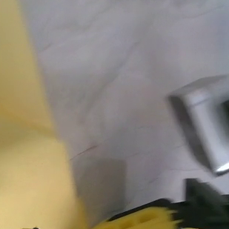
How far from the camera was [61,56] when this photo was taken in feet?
0.444

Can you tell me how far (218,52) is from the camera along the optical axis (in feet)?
0.894

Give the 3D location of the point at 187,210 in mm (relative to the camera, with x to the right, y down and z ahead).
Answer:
(37, 48, 145)

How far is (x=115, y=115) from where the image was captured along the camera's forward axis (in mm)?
169

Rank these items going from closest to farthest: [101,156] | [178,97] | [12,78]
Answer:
[12,78]
[178,97]
[101,156]

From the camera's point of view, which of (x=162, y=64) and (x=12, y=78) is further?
(x=162, y=64)

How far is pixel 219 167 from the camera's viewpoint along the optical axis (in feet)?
0.420

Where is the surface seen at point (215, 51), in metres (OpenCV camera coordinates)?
(0.091, -0.056, 0.268)

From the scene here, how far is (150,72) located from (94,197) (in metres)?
0.087

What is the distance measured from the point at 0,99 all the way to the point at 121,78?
0.247 feet

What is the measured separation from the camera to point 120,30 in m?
0.165

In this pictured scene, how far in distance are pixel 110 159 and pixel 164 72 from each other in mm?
76

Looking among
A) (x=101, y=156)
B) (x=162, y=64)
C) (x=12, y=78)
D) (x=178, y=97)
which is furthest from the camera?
(x=162, y=64)

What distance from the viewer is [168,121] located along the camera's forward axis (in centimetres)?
21.6

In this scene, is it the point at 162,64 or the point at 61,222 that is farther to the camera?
the point at 162,64

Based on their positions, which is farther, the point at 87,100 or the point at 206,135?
the point at 87,100

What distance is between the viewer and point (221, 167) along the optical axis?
0.128 meters

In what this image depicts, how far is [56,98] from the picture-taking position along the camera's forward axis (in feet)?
0.443

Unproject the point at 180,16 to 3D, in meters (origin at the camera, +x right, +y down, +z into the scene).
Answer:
(0.047, -0.070, 0.214)

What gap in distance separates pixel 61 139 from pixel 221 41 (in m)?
0.199

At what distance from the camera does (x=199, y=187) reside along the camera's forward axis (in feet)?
0.566

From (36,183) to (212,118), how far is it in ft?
0.273

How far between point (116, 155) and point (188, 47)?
0.355 ft
